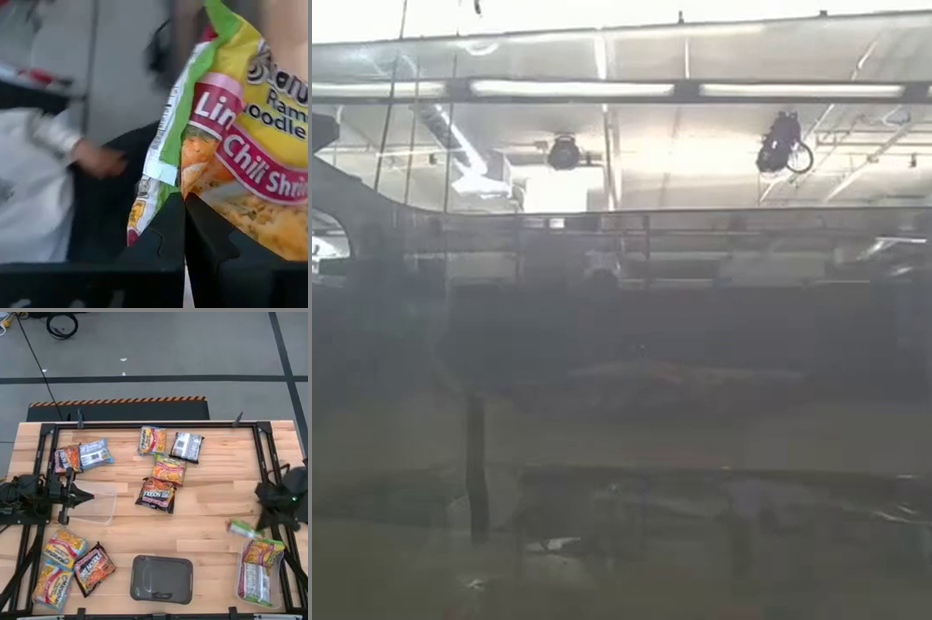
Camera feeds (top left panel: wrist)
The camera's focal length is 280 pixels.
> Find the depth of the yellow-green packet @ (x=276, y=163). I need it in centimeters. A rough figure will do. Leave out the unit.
13
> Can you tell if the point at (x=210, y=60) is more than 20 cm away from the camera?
Nope
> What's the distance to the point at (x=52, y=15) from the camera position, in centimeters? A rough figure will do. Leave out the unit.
261
